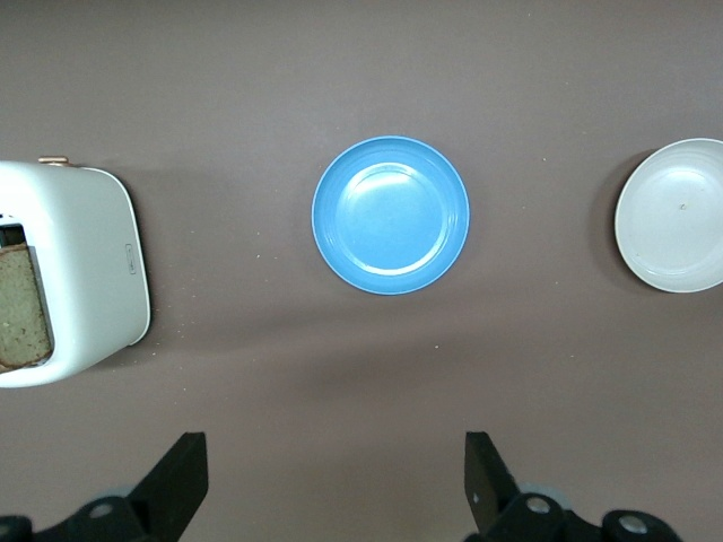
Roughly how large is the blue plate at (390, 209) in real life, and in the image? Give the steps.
Actual size ≈ 19.8 cm
Edge pixels: (390, 137), (390, 294)
Apparent size = 294 - 137 = 157 px
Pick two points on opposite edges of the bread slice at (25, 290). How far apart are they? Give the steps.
Actual size ≈ 11.4 cm
Edge pixels: (25, 244), (25, 366)
Apparent size = 366 - 244 = 122 px
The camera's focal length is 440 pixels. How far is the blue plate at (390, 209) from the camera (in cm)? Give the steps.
Depth = focal length × actual size / apparent size = 440 × 19.8 / 157 = 55.5 cm
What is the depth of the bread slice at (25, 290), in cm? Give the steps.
Depth = focal length × actual size / apparent size = 440 × 11.4 / 122 = 41.1 cm
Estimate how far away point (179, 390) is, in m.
0.60
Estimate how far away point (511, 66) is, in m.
0.55
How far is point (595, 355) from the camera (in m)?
0.61
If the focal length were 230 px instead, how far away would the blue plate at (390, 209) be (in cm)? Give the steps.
Depth = focal length × actual size / apparent size = 230 × 19.8 / 157 = 29.0 cm
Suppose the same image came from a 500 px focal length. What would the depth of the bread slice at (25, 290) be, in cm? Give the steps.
Depth = focal length × actual size / apparent size = 500 × 11.4 / 122 = 46.7 cm
